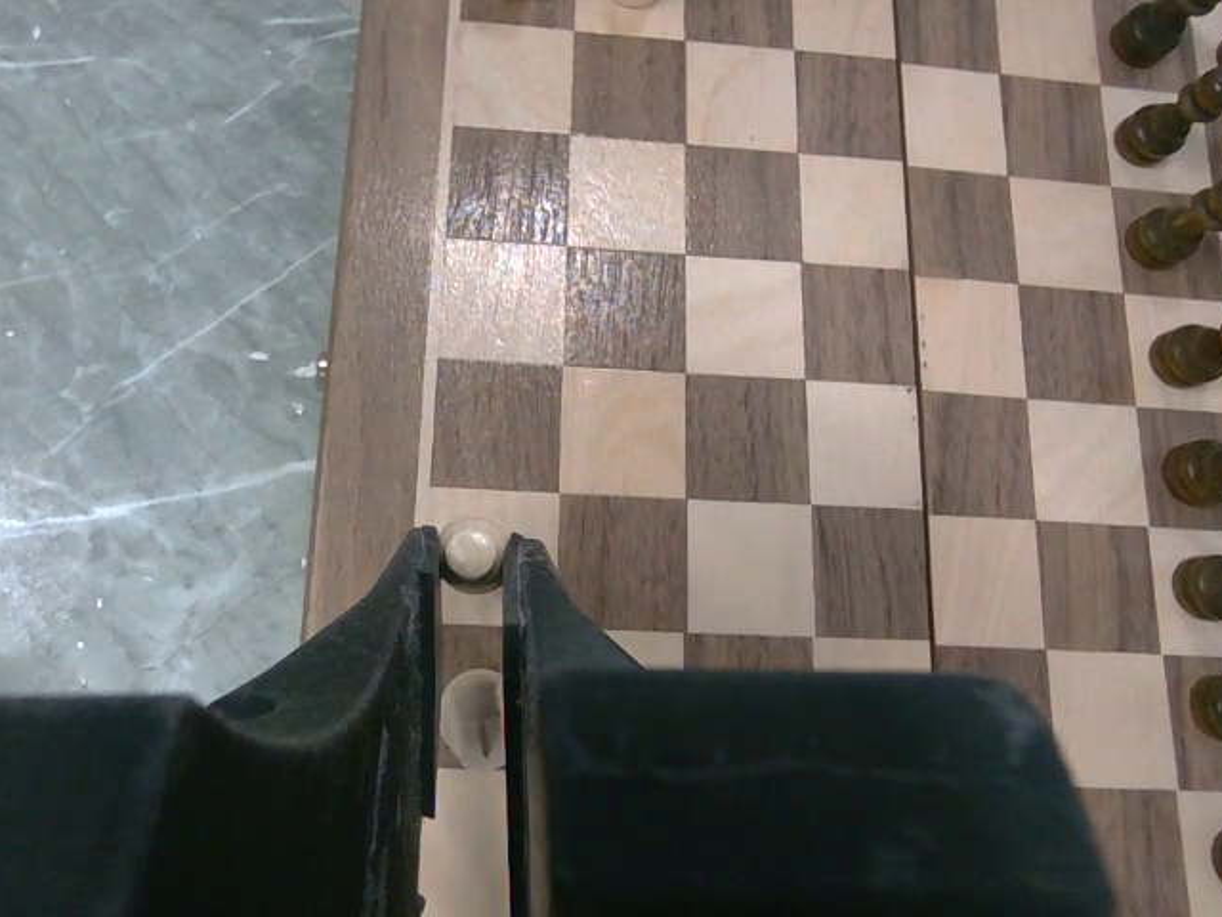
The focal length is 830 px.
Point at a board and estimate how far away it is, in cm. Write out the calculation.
Pixel: (795, 316)
Edge pixels: (321, 457), (1159, 457)
Size in pixels = 1159 - 321 = 838 px
Physical size ≈ 20.7 cm
Distance = focal length * physical size / size in pixels = 830 * 20.7 / 838 = 20.5 cm
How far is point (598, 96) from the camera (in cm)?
21.3
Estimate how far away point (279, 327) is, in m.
0.22
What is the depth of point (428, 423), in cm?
19.2
